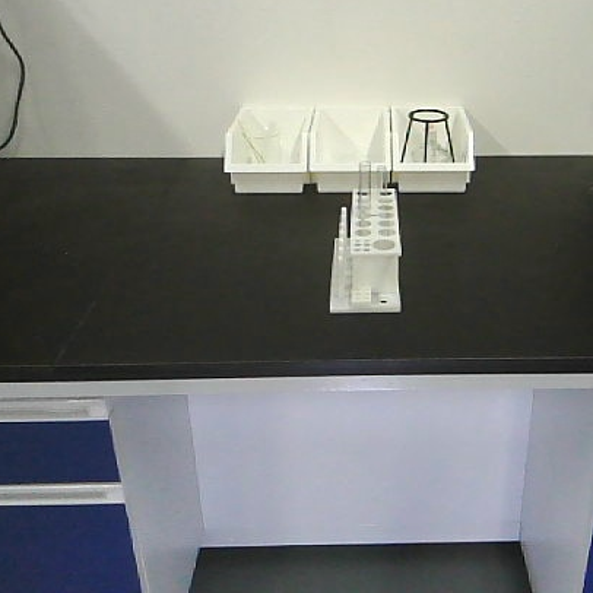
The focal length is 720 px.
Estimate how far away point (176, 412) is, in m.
1.28
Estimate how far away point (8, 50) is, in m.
1.48
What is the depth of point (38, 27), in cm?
145.2
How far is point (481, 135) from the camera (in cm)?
154.0
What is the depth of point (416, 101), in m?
1.51
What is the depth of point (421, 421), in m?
1.41
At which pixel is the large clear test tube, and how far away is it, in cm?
(365, 199), 106.4 cm
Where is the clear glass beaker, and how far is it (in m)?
(265, 138), 1.517 m
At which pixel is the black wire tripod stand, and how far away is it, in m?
(424, 116), 1.512 m
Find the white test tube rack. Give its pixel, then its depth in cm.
(364, 257), 97.6 cm
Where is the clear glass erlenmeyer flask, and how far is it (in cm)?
(427, 142), 145.0 cm
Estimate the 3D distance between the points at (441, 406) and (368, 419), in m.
0.15
